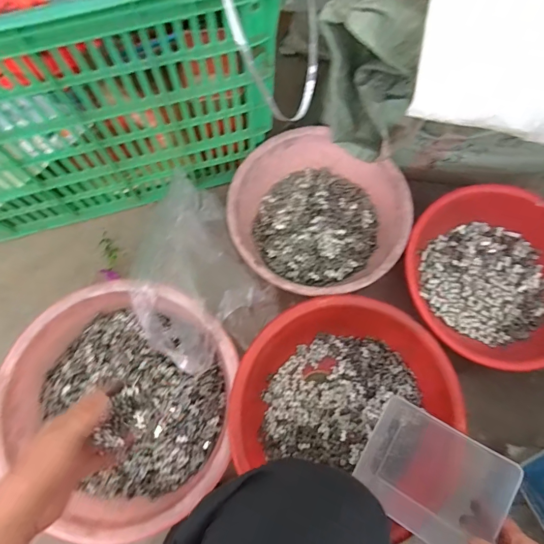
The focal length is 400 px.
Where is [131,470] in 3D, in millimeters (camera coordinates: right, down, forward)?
(-211, 298, 601)

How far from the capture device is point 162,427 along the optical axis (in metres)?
0.611

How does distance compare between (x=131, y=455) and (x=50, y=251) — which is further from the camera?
(x=50, y=251)

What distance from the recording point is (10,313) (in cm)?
70.6

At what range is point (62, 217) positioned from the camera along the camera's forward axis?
762 millimetres

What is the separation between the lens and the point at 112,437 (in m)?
0.410

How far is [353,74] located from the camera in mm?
527

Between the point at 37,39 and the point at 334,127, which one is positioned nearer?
the point at 37,39

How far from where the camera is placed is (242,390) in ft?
1.843

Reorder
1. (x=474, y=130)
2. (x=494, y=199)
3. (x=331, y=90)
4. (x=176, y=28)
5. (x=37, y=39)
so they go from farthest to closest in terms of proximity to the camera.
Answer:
(x=494, y=199) > (x=474, y=130) > (x=331, y=90) > (x=176, y=28) > (x=37, y=39)

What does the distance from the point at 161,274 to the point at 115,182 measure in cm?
21.0

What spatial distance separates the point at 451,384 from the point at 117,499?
0.519 meters

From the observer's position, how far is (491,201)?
704 mm

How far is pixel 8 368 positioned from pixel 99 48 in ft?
1.474

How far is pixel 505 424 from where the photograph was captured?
67.1 centimetres

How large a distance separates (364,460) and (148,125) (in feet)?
1.764

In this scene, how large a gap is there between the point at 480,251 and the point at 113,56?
664 mm

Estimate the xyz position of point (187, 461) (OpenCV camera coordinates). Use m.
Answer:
(-0.124, 0.281, 0.591)

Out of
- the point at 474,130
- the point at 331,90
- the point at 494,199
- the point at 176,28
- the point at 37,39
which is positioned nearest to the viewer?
the point at 37,39

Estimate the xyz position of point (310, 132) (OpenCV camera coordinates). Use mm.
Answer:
(69, -250, 720)

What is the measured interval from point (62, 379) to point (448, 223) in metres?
0.696

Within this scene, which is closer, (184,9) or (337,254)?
(184,9)

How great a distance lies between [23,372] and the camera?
58.9 cm
